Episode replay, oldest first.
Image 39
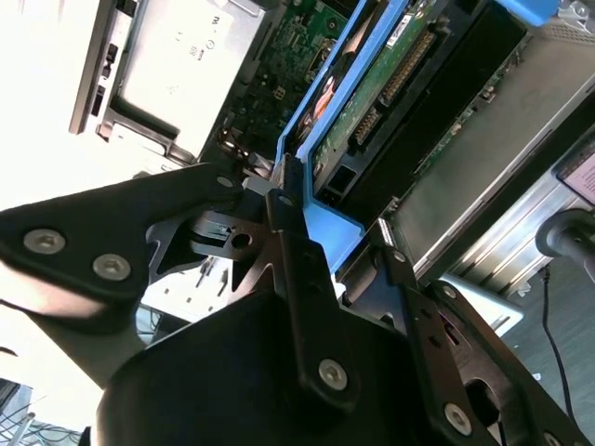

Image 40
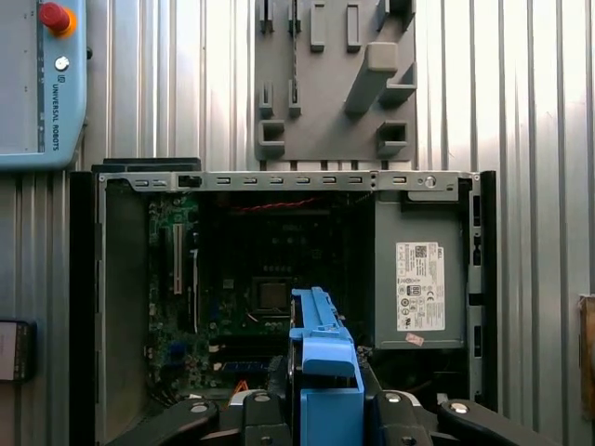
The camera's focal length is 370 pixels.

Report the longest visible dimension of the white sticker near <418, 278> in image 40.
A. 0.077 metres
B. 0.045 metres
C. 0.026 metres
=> A. 0.077 metres
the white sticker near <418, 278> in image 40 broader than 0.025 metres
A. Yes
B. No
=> A. Yes
